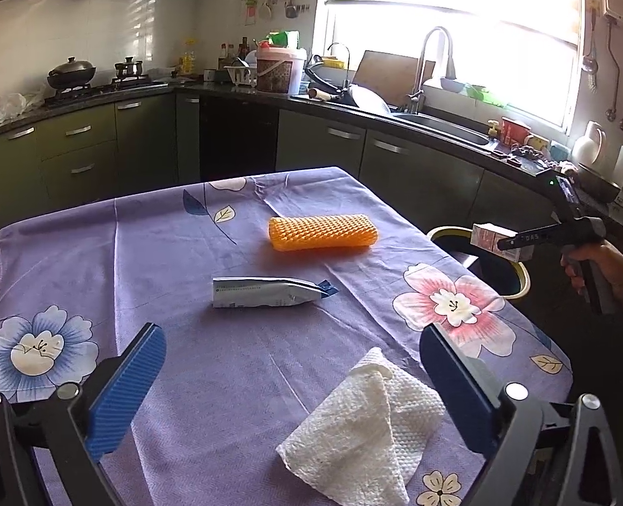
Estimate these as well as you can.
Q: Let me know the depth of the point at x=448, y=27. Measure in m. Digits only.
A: 1.09
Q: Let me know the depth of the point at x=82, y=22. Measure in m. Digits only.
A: 1.14
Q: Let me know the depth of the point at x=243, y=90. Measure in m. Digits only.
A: 1.30
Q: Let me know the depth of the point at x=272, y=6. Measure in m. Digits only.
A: 1.49
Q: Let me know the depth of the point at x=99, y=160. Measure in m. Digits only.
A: 1.36
